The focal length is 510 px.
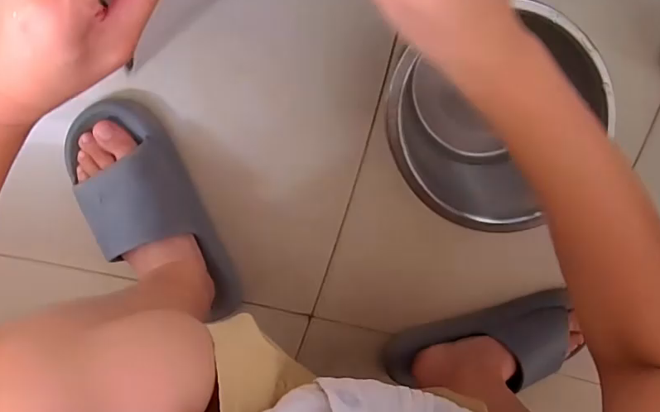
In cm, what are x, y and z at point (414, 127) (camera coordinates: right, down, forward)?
(7.9, -7.3, 46.0)

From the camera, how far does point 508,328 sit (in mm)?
557

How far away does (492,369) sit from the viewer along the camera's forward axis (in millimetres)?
528

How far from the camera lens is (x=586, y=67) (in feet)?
1.21

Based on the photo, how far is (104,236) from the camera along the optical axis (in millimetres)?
453

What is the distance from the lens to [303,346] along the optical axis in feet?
1.97

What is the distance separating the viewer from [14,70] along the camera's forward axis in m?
0.19

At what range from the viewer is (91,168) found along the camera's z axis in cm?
45.9

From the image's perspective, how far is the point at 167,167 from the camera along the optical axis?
0.47 m

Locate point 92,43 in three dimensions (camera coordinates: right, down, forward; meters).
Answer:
(-0.099, -0.078, 0.205)

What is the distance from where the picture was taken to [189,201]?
488 millimetres
